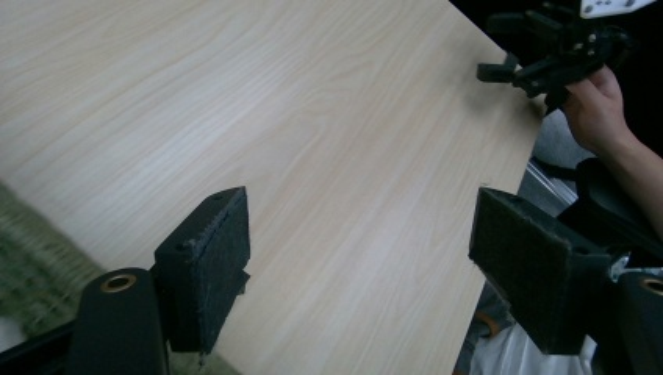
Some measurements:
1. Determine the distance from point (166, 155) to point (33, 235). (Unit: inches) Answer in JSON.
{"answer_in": 3.9}
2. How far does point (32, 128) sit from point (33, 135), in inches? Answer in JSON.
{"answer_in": 0.2}
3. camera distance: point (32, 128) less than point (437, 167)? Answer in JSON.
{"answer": true}
